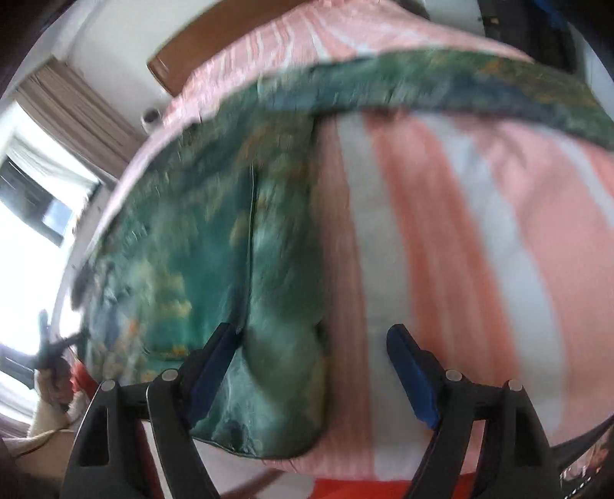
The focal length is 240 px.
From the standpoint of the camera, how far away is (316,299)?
0.423 ft

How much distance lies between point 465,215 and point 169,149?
60.7 centimetres

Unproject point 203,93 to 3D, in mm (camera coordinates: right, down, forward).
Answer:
(-537, -869, 903)

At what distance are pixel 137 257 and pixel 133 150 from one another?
2.584m

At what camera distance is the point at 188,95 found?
43.71 inches

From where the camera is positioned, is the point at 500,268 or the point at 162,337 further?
the point at 162,337

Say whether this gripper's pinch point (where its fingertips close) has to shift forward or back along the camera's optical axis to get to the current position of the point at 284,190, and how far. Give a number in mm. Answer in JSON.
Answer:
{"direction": "forward", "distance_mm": 30}

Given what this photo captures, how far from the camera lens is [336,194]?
0.580 feet

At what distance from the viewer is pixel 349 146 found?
19.9 centimetres

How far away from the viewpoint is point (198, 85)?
1104 millimetres

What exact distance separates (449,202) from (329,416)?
14.9cm

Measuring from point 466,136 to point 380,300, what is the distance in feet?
0.526

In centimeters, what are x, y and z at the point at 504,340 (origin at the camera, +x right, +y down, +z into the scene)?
(10.0, 3.9, 8.6)

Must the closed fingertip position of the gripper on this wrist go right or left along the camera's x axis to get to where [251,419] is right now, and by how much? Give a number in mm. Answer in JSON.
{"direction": "left", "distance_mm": 30}

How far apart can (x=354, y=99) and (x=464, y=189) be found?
0.174 meters

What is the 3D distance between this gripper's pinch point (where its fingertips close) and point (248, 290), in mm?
41

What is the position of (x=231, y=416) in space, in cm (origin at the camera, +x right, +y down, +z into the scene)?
(-4.2, 8.4, 10.7)

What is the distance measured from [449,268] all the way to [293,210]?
0.101m

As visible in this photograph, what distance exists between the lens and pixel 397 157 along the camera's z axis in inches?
6.66

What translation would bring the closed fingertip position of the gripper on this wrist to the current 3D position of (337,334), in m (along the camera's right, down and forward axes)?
(0.015, 0.004, 0.002)

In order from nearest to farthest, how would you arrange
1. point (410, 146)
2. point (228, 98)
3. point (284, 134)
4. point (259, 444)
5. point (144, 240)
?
point (259, 444), point (410, 146), point (284, 134), point (144, 240), point (228, 98)

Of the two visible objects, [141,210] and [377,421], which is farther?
[141,210]

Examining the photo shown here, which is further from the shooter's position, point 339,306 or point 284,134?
point 284,134

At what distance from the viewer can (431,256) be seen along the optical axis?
0.411 ft

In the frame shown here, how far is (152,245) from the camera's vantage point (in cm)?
22.7

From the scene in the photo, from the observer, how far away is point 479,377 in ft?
0.282

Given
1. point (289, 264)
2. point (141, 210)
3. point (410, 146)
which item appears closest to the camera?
point (289, 264)
